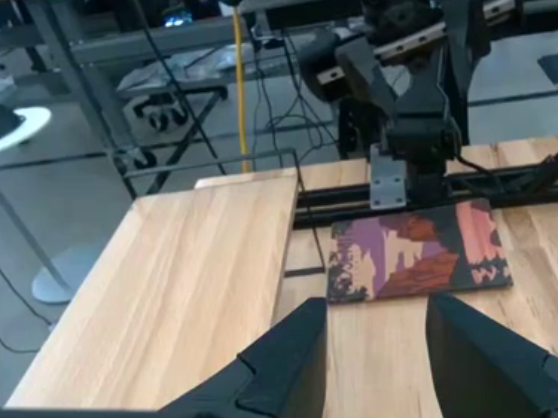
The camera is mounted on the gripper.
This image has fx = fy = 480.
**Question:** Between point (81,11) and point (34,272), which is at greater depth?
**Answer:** point (81,11)

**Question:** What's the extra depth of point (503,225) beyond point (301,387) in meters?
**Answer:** 0.53m

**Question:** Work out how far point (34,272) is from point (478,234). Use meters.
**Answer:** 2.08m

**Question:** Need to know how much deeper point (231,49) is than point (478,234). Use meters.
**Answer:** 1.86m

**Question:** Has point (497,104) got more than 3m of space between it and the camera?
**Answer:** no

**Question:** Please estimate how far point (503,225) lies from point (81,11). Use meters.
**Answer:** 2.60m

